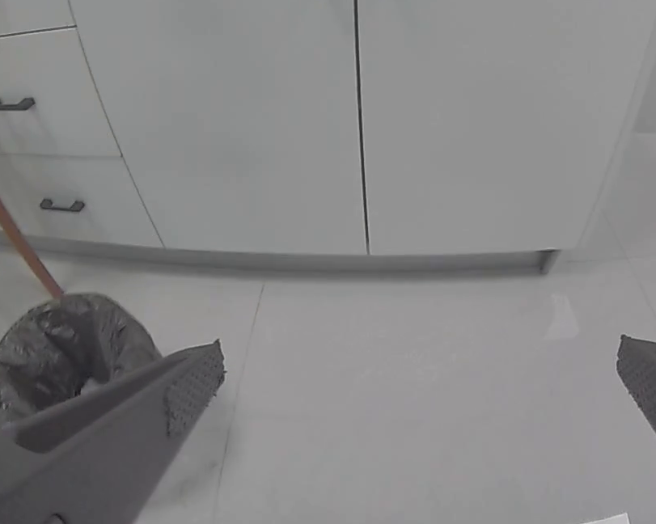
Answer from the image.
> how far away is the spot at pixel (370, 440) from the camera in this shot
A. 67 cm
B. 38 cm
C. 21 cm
A
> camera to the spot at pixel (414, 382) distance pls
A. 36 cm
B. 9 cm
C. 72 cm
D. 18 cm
C
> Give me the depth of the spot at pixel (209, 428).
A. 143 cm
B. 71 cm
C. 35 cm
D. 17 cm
B
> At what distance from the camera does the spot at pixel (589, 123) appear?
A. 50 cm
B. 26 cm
A
